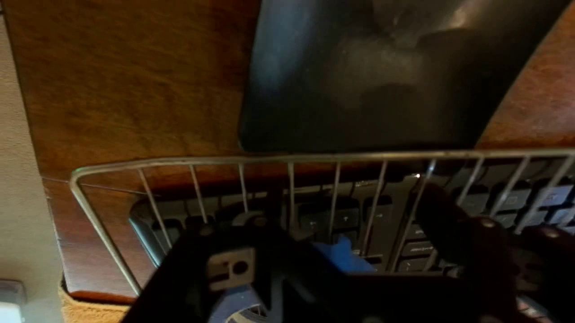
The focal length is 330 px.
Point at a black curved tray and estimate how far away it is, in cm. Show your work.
Location: (381, 98)
Opposite edges: (249, 76), (517, 76)
Apparent size = 517 - 249 = 268 px
True size ~ 9.3 cm
Depth = focal length * true size / apparent size = 330 * 9.3 / 268 = 11.5 cm
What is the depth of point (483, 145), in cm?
18.2
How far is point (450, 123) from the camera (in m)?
0.127
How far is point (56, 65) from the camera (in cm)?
13.0
